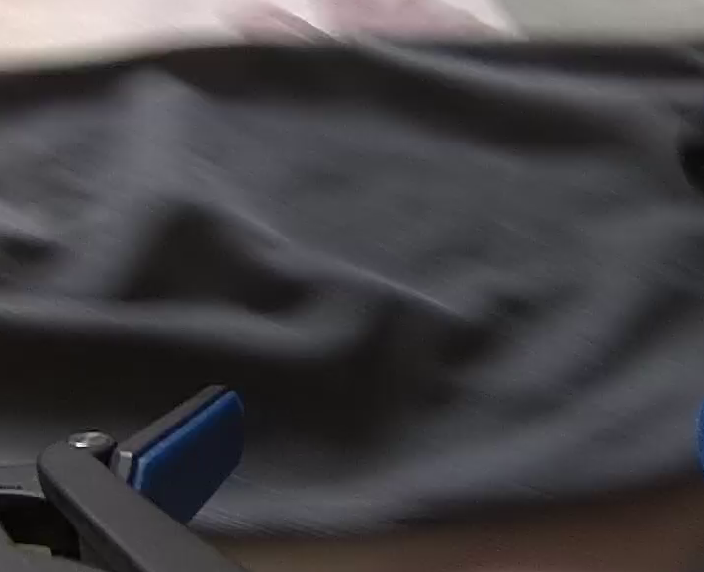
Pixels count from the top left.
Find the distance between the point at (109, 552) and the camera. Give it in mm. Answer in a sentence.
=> The point at (109, 552) sits about 78 mm away.
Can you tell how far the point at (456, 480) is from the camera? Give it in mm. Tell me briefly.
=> Close to 175 mm.
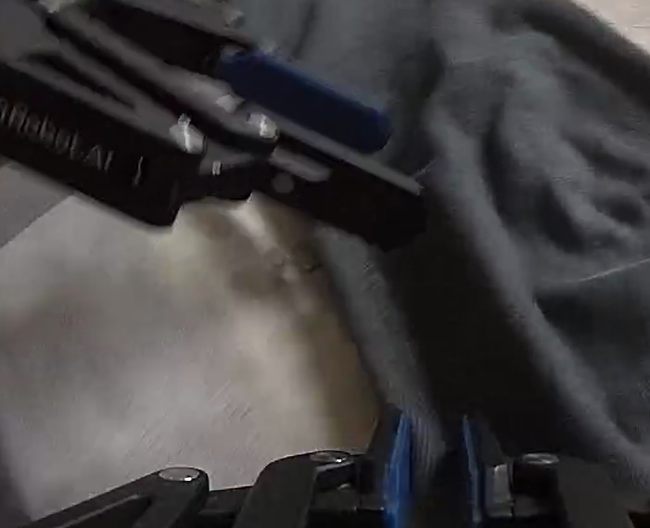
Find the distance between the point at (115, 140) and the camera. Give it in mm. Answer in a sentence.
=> The point at (115, 140) sits about 118 mm away.
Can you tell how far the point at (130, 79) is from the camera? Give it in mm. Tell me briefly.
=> Close to 136 mm.
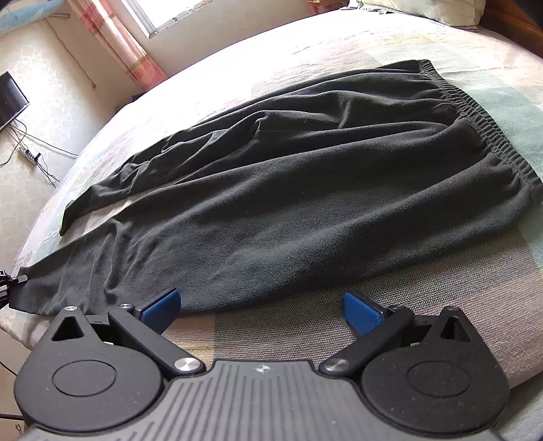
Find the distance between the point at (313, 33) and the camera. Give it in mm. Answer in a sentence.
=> The point at (313, 33) sits about 617 mm away.
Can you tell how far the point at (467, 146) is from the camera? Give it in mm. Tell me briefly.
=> Close to 155 mm.
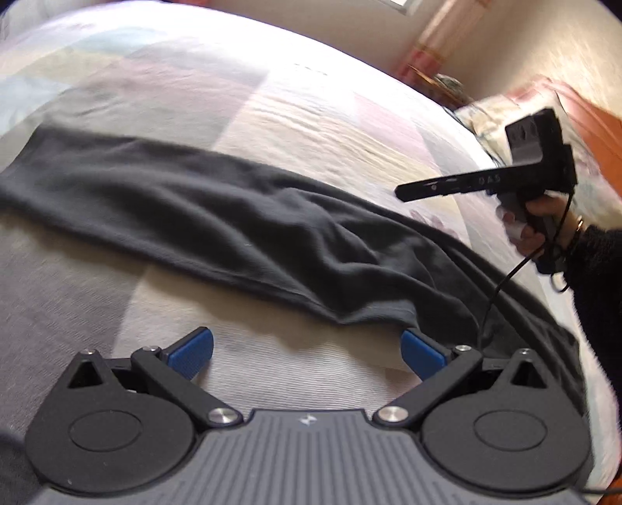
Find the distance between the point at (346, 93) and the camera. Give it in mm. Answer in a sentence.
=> The point at (346, 93) sits about 532 mm away.
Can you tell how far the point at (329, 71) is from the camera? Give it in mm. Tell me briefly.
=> Close to 615 mm.
